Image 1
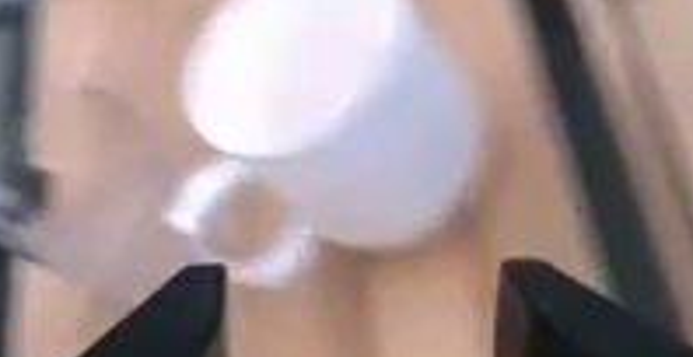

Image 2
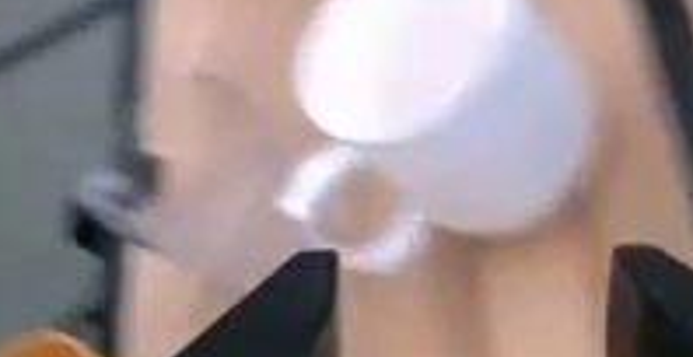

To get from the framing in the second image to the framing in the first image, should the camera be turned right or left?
right
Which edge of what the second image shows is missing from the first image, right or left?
left
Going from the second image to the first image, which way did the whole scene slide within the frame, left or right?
left
